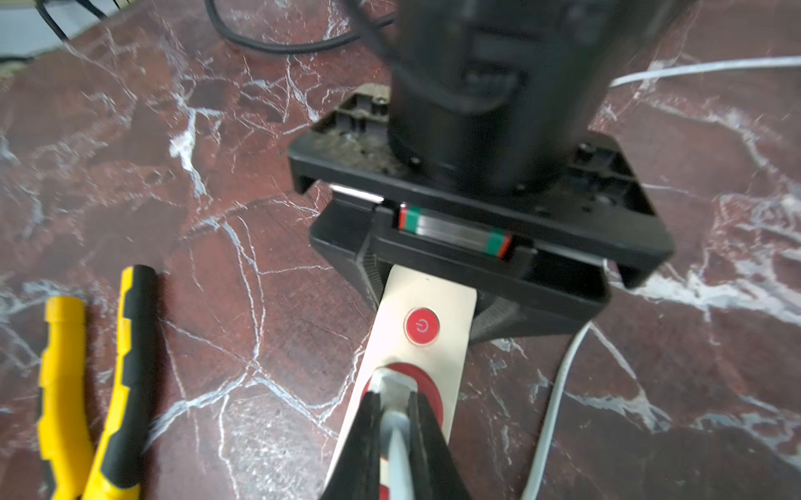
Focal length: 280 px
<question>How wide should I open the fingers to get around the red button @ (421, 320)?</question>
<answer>1.6 centimetres</answer>
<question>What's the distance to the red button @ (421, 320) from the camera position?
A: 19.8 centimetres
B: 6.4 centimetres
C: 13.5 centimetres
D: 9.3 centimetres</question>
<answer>C</answer>
